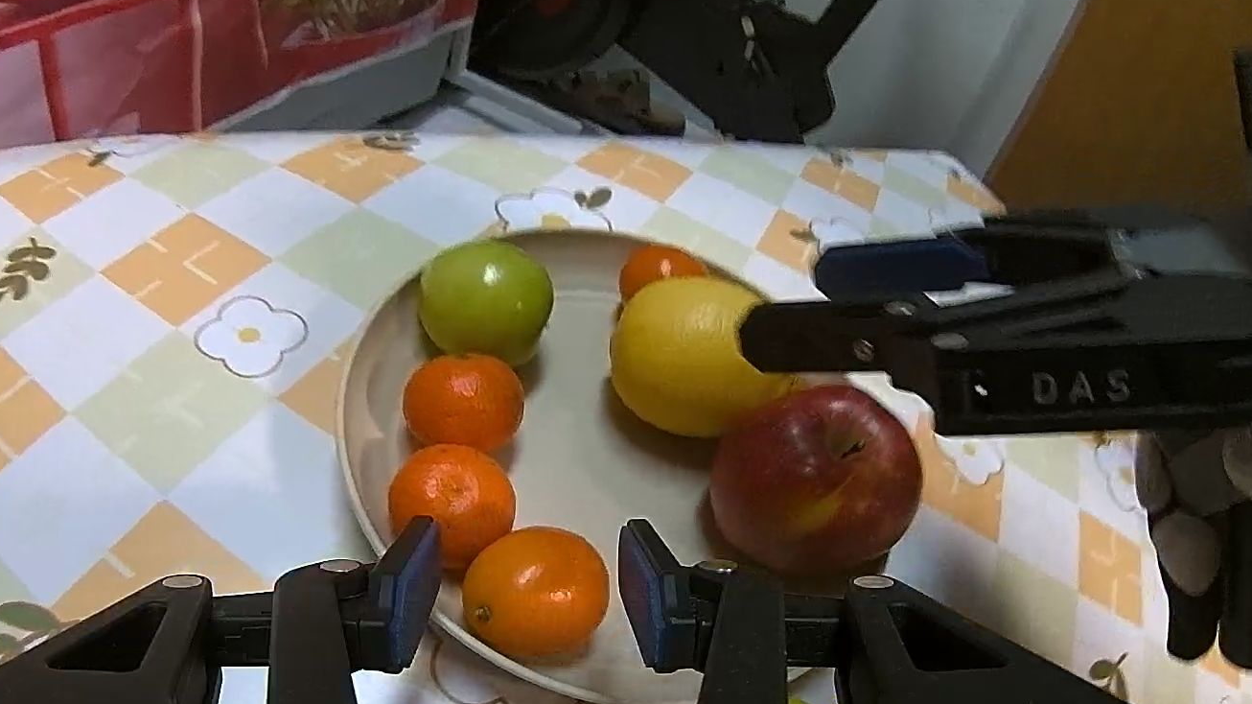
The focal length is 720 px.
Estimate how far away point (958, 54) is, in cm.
112.0
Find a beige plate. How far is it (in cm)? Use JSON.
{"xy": [585, 463], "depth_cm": 24.9}
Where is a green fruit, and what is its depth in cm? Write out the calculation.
Pixel: (489, 299)
Endpoints: (421, 286), (550, 311)
Size in the image = √((550 − 421)² + (311 − 286)²) = 131 px
Actual size ≈ 4.6 cm
Distance = focal length × actual size / size in the image = 720 × 4.6 / 131 = 25.3 cm
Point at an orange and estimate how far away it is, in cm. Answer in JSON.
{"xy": [537, 594], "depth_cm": 17.9}
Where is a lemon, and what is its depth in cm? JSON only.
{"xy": [681, 372], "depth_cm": 23.0}
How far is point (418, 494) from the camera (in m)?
0.197
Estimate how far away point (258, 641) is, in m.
0.095
